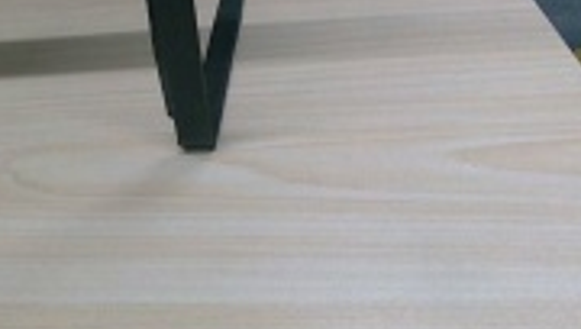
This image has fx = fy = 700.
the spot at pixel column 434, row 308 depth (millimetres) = 315
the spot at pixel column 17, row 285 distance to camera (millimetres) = 338
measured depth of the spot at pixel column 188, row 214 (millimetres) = 378
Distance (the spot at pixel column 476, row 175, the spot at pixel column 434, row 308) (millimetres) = 105
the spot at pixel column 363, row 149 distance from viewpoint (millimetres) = 423
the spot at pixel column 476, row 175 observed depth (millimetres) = 395
